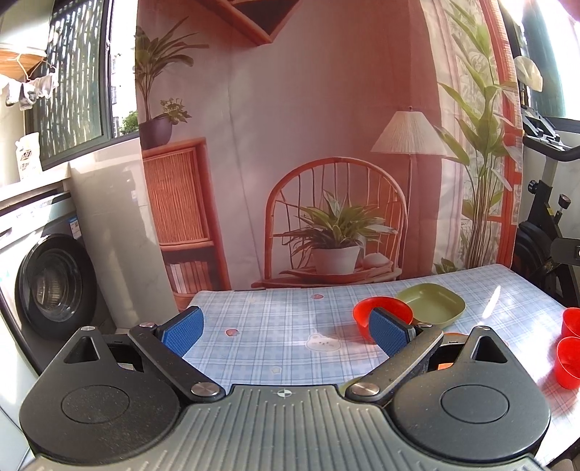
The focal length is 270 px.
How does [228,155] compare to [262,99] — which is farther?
[228,155]

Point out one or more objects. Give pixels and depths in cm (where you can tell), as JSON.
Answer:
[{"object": "blue-and-white checked plastic cloth", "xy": [290, 326], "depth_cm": 56.2}, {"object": "front-loading washing machine", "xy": [51, 286]}]

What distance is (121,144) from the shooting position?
3.326 feet

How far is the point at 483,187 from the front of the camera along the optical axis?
2.296 ft

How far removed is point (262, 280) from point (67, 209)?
1.066 m

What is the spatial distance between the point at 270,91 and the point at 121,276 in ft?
3.855

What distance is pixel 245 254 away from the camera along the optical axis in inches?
31.10

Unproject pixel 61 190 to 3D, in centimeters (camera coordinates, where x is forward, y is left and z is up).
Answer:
(102.3, 115.3, 28.1)

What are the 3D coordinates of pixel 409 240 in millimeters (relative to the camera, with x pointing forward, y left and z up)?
(782, -384, 13)

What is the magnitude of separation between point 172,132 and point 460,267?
1.020 meters

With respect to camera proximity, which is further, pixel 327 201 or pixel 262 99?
pixel 327 201

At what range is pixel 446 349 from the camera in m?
0.083

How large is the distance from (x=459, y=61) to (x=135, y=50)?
3.218ft

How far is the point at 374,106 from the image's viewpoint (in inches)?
24.74

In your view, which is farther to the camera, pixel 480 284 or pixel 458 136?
pixel 458 136

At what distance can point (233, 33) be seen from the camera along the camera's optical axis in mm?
557

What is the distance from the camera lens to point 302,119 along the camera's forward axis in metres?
0.649

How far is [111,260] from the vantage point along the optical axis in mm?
1205
